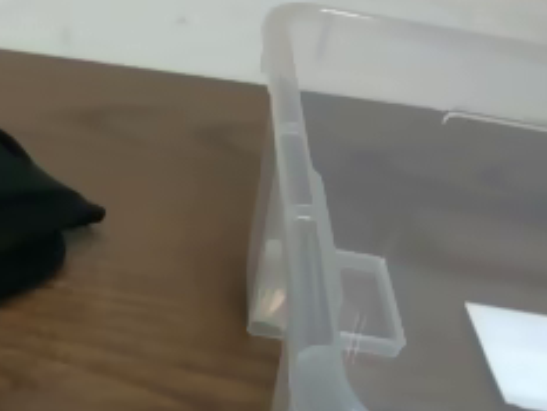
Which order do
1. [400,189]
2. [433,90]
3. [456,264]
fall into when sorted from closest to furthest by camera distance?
[433,90], [400,189], [456,264]

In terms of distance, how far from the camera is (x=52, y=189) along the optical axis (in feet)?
1.166

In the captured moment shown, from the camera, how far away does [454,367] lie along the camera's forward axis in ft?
1.224

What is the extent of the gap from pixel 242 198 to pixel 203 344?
5.34 inches

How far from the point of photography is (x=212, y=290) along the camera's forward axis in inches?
15.43

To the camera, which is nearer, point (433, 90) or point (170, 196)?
point (433, 90)

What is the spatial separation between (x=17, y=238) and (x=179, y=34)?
12.17 inches

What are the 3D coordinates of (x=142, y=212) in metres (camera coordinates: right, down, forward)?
(-0.076, 0.004, 0.435)

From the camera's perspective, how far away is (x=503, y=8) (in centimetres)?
62.0

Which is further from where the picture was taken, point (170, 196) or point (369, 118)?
point (170, 196)

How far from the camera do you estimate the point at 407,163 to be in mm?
406

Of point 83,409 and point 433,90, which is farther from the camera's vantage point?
point 433,90

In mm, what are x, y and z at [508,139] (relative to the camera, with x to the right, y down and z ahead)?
(115, -33, 401)

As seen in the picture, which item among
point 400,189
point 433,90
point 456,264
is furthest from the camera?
point 456,264

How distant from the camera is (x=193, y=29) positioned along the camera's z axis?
0.596m

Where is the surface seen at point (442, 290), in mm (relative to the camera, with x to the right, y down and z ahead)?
(87, 44, 423)

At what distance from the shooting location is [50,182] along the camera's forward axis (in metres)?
0.358

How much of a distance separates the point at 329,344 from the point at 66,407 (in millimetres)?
174

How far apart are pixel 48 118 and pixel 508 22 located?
1.202 ft

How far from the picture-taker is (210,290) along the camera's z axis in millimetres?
391

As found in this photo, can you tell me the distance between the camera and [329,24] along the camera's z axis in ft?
1.211

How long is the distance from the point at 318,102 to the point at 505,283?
148 millimetres

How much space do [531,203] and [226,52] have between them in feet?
0.924
